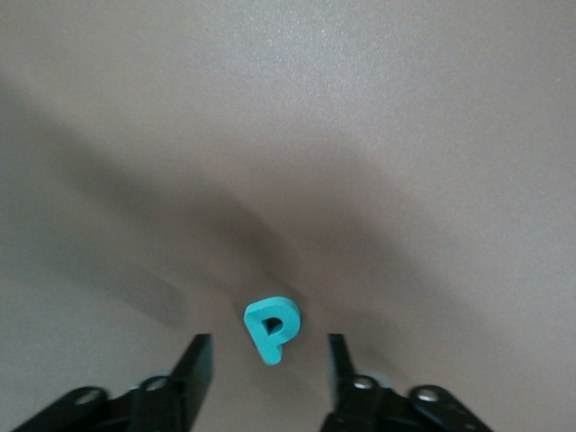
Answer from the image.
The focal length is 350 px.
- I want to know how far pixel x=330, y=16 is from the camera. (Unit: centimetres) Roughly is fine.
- About 14cm
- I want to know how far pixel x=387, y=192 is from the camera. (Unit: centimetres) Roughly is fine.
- About 15cm
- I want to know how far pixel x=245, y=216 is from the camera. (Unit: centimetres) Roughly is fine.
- About 16cm
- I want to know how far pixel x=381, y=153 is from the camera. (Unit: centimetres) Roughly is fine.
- About 15cm
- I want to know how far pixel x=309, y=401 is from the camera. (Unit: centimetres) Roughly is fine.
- About 19cm
